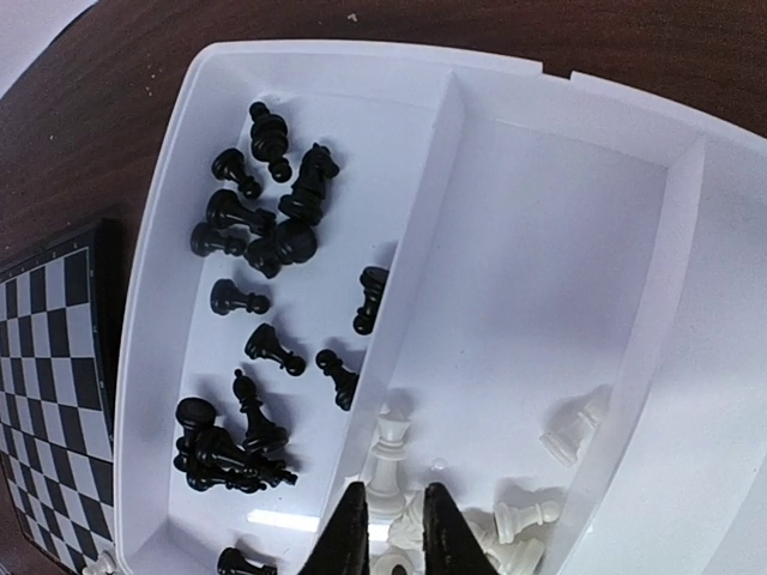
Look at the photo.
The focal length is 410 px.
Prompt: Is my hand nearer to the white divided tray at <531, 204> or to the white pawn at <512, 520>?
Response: That's the white pawn.

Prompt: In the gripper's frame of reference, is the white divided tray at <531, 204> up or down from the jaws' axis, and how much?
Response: It's 5.9 cm up.

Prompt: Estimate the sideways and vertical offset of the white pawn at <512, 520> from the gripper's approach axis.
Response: You'd move 4.2 cm right and 3.8 cm down.

